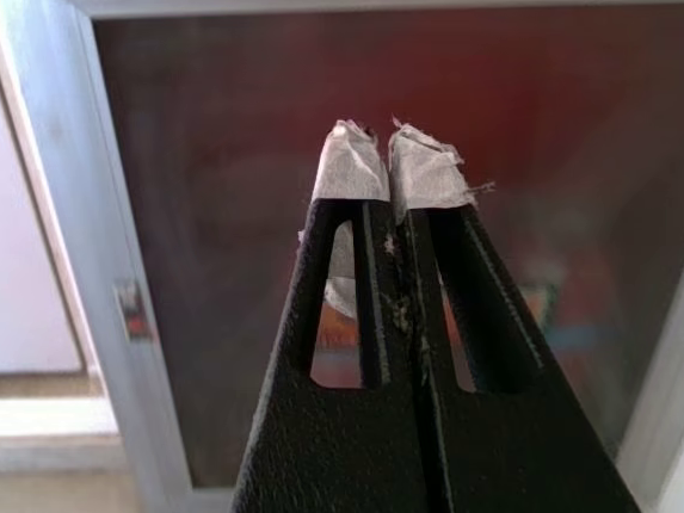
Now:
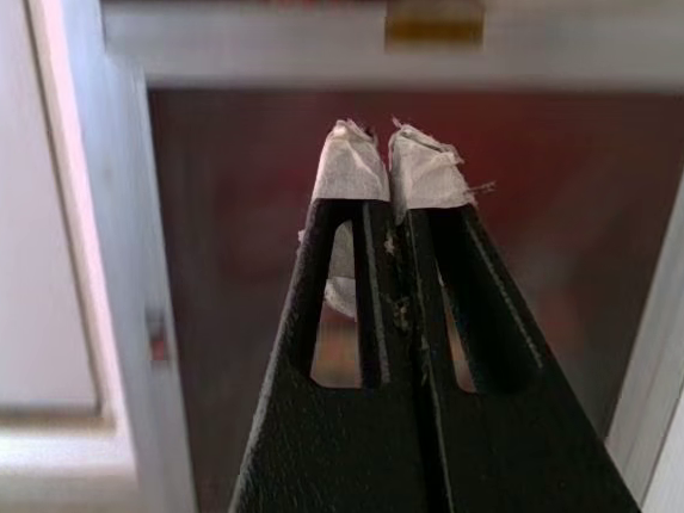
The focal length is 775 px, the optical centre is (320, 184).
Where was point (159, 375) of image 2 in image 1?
[139, 349]
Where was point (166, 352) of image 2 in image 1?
[145, 328]
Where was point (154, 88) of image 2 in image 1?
[102, 26]
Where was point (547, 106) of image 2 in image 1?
[584, 30]
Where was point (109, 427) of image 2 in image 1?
[96, 388]
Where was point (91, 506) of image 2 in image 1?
[84, 468]
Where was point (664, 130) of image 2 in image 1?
out of view
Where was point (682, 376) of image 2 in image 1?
out of view
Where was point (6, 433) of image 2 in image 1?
out of view
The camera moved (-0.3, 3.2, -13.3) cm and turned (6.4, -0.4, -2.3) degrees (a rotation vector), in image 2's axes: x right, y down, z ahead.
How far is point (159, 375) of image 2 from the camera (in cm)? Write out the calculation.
In image 1: (139, 349)
Lens distortion: small
Corrected for the turn = (139, 349) rotated by (-6.4, 0.4, 2.3) degrees = (131, 434)
Parallax in y = 434 - 375 = 59 px
Pixels from centre = 434 - 184 = 250 px
Depth = (focal length * move down - pixels from centre * move ahead) / parallax = (775 * 3.2 - 250 * (-13.3)) / 59 = (2480 - (-3325)) / 59 = 5805 / 59 = 98.4 cm
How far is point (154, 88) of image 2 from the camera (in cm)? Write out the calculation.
In image 1: (102, 26)
Lens distortion: small
Corrected for the turn = (102, 26) rotated by (-6.4, 0.4, 2.3) degrees = (116, 106)
Parallax in x = 116 - 154 = -38 px
Pixels from centre = 116 - 320 = -204 px
Depth = (focal length * move right - pixels from centre * move ahead) / parallax = (775 * (-0.3) - (-204) * (-13.3)) / (-38) = (-232.5 - 2713.2) / (-38) = -2945.7 / (-38) = 77.5 cm
